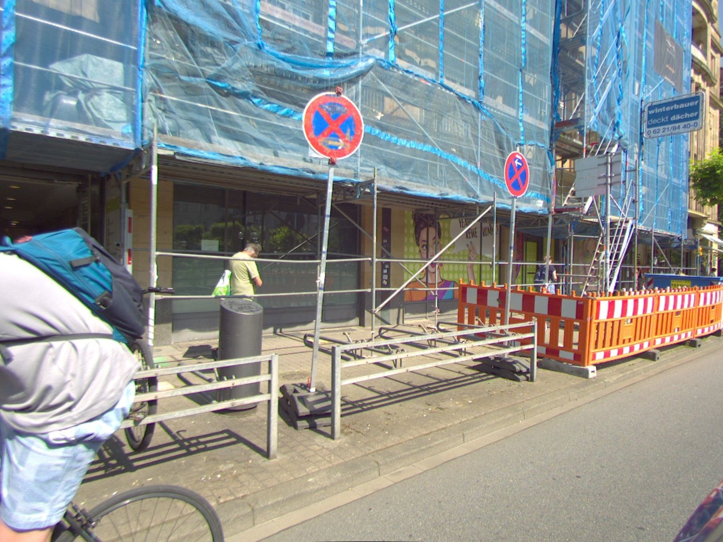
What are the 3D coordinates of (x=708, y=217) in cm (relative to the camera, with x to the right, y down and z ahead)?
(1900, -280, 2418)

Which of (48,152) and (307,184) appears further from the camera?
(307,184)

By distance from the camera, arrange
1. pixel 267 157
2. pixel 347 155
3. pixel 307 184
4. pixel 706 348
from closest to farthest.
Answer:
1. pixel 347 155
2. pixel 267 157
3. pixel 307 184
4. pixel 706 348

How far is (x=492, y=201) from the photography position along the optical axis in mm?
8660

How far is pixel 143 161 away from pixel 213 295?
1856 mm

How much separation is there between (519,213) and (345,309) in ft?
16.3

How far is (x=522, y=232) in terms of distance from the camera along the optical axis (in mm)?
13927

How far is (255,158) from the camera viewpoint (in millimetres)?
5972

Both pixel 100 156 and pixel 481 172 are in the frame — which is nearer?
pixel 100 156

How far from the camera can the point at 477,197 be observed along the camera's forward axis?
892 cm

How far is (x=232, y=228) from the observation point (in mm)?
8073

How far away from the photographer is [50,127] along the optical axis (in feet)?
14.9

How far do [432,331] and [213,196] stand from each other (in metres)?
4.99

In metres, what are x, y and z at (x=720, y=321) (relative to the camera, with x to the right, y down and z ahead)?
(7.74, 1.04, 9.56)

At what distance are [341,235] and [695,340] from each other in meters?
7.28

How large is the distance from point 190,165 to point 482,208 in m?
6.20

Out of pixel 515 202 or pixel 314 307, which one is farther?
pixel 515 202

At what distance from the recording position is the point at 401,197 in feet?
28.0

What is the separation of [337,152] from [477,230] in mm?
8893

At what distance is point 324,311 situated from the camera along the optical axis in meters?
9.23

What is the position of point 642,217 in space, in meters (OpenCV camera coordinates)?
(9.13, -1.66, 14.38)

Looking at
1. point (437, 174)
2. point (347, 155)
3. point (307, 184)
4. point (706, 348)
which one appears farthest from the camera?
point (706, 348)

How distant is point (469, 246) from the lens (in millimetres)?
12268
